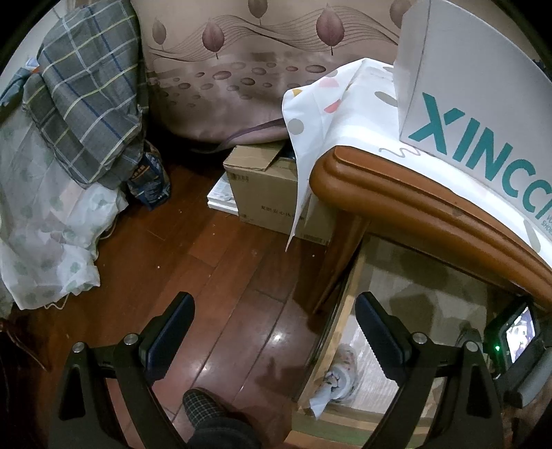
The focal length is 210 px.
1. Tell me how far it is between pixel (347, 307) and pixel (264, 102). [cm] Answer in a sentence.
A straight line from pixel (347, 307) to pixel (264, 102) would be 50.5cm long.
2. How far back from the lens is pixel (264, 102) (cm)? Answer in a sentence.
The image puts pixel (264, 102) at a depth of 47.3cm.
3. how far pixel (171, 203) from pixel (326, 222)
[cm] Answer in a sentence.
From pixel (171, 203) to pixel (326, 222) it is 59.0cm.
4. How far away from the viewer does pixel (347, 307) sit (cm)? Answer in a sentence.
The estimated depth of pixel (347, 307) from the camera is 21.5cm.
